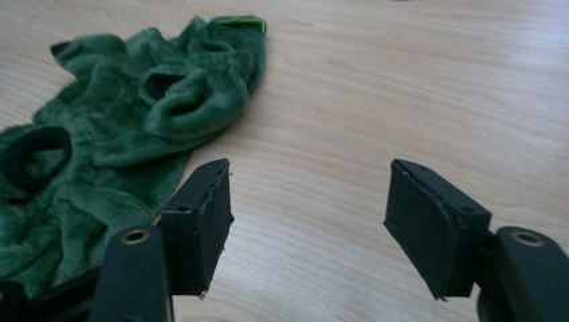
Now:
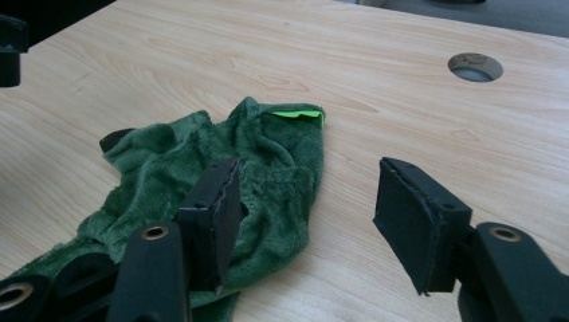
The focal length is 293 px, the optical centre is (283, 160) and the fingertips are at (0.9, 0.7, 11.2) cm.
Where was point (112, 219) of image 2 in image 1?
[66, 104]
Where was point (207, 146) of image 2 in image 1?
[158, 53]
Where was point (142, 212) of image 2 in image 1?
[96, 96]
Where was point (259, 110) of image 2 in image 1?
[206, 23]
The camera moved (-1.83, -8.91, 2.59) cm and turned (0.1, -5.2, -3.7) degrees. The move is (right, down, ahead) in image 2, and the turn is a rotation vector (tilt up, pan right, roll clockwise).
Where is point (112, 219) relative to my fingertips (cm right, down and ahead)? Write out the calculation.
Same point in image 1: (66, 104)
Lens distortion: small
With the camera's turn undone = (66, 104) rotated by (-0.1, 5.2, 3.7) degrees = (108, 96)
Disparity in y = 96 - 219 = -123 px
Pixels from centre = 96 - 160 = -64 px
Depth = (focal length * move down - pixels from centre * move ahead) / disparity = (293 * (-8.91) - (-64) * 2.59) / (-123) = (-2610.63 - (-165.76)) / (-123) = -2444.87 / (-123) = 19.9 cm
Right of the camera = (x - centre x) * depth / focal length = (112 - 283) * 19.9 / 293 = -11.6 cm
Down from the camera = (y - centre y) * depth / focal length = (219 - 160) * 19.9 / 293 = 4.0 cm
From the fingertips = (right, down, depth) - fingertips = (-11.6, 4.0, 19.9) - (0.9, 0.7, 11.2) = (-12.5, 3.3, 8.7) cm
Between the fingers? no
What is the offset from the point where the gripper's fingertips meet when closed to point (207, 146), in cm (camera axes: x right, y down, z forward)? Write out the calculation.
Same point in image 1: (158, 53)
Lens distortion: small
With the camera's turn undone = (158, 53) rotated by (-0.1, 5.2, 3.7) degrees = (195, 50)
Disparity in y = 50 - 146 = -96 px
Pixels from centre = 50 - 160 = -110 px
Depth = (focal length * move down - pixels from centre * move ahead) / disparity = (293 * (-8.91) - (-110) * 2.59) / (-96) = (-2610.63 - (-284.9)) / (-96) = -2325.73 / (-96) = 24.2 cm
Right of the camera = (x - centre x) * depth / focal length = (207 - 283) * 24.2 / 293 = -6.3 cm
Down from the camera = (y - centre y) * depth / focal length = (146 - 160) * 24.2 / 293 = -1.2 cm
From the fingertips = (right, down, depth) - fingertips = (-6.3, -1.2, 24.2) - (0.9, 0.7, 11.2) = (-7.2, -1.9, 13.0) cm
Between the fingers? no
